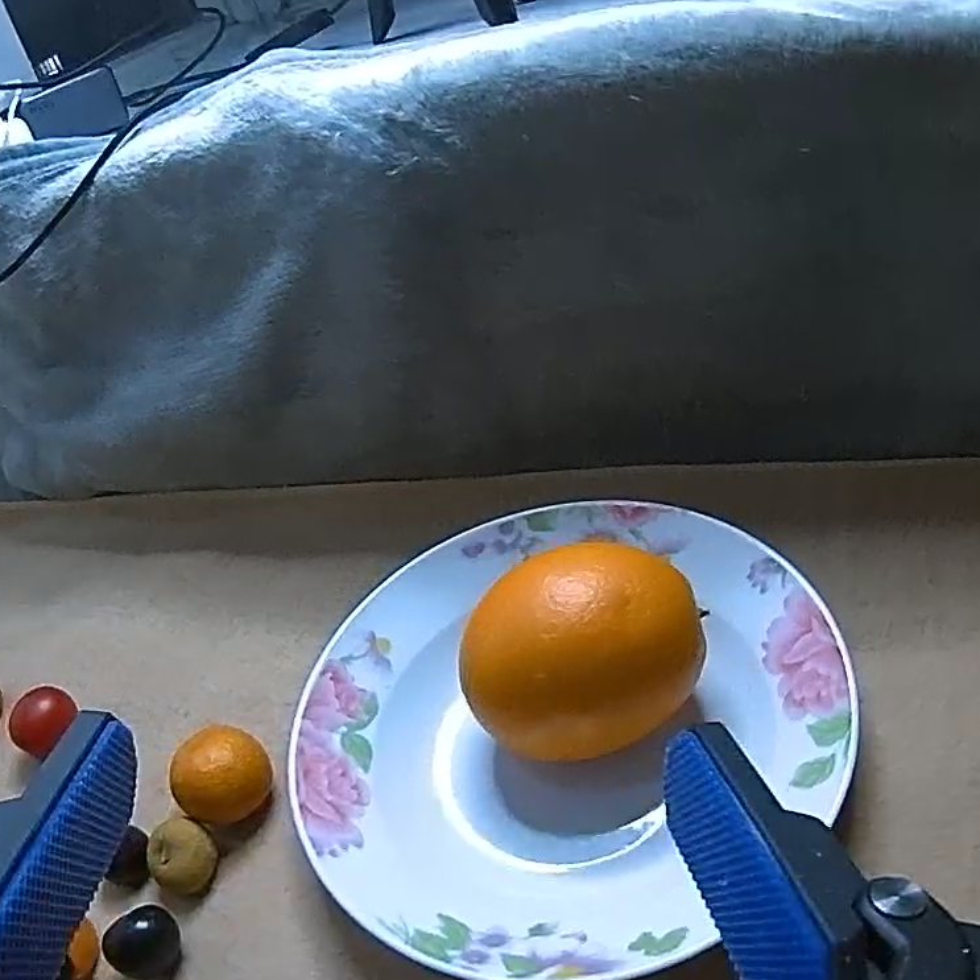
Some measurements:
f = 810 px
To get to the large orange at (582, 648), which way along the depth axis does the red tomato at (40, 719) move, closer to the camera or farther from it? closer
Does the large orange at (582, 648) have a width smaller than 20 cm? Yes.
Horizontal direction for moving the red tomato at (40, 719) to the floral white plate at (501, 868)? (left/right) right
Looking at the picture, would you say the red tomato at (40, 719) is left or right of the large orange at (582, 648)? left
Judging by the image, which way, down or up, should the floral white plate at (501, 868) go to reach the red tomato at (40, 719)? up
